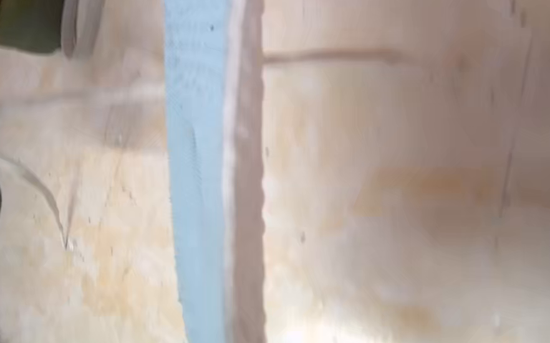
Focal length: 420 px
Operator: Depth of pixel <528, 138> from the viewer?
Robot: 15.0cm
Operator: Distance, pixel <506, 109> to pixel <25, 112>?
Robot: 44.3cm
Operator: From this vantage point, how far off is pixel <506, 109>?
Robot: 15.3cm
Operator: As seen in the photo, which lies farther from the camera: pixel <520, 277> or pixel <25, 112>?
Robot: pixel <25, 112>
Operator: the camera and pixel <453, 197> more than 30cm apart?
Robot: no
Operator: what is distance of pixel <376, 79> to the camera
Robot: 18.3cm
Operator: What depth does the camera see pixel <499, 271> at?
Robot: 15.6cm
Operator: Distance between pixel <528, 138> and pixel <376, 79> please
Robot: 6.0cm
